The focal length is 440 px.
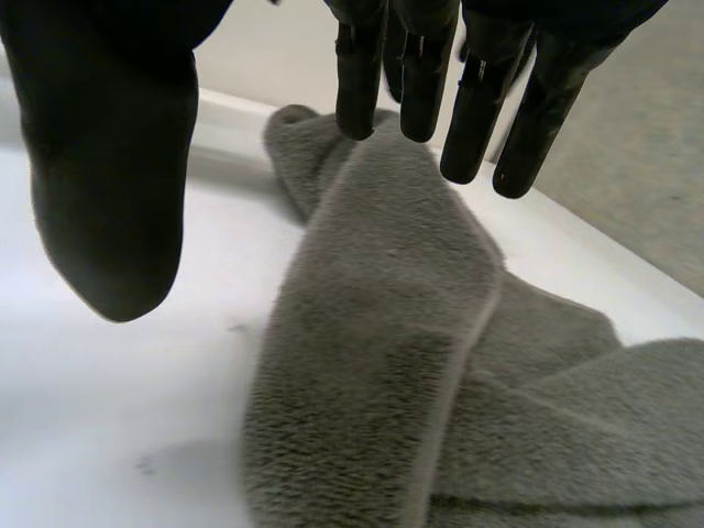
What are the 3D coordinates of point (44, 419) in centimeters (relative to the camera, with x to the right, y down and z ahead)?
(-11.7, 6.1, 16.5)

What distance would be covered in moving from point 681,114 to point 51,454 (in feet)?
2.747

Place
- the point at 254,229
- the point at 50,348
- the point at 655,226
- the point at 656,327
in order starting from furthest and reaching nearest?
the point at 655,226
the point at 656,327
the point at 254,229
the point at 50,348

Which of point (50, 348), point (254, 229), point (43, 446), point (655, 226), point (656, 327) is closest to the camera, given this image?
point (43, 446)

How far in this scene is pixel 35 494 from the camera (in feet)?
0.470

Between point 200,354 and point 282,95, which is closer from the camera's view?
point 200,354

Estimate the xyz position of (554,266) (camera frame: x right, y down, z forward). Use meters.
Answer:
(0.241, 0.007, 0.504)

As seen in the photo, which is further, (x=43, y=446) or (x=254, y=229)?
(x=254, y=229)

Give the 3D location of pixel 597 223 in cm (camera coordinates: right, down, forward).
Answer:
(43.1, -6.3, 74.4)

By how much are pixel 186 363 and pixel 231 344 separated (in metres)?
0.025

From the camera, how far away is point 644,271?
623mm

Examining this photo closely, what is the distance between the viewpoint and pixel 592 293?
47.2 cm

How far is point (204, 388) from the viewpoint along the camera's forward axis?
0.197 meters

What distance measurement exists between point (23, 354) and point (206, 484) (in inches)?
3.91

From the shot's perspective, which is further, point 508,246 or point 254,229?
point 508,246

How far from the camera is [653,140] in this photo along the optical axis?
2.229 ft

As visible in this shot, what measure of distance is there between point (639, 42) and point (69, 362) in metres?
0.892

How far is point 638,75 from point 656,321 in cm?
46.6

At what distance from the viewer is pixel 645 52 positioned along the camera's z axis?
700 millimetres

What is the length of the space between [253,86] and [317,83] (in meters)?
0.104

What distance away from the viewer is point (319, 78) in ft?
2.329

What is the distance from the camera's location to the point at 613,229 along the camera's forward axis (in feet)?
2.370

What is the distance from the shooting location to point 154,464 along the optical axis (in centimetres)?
16.3
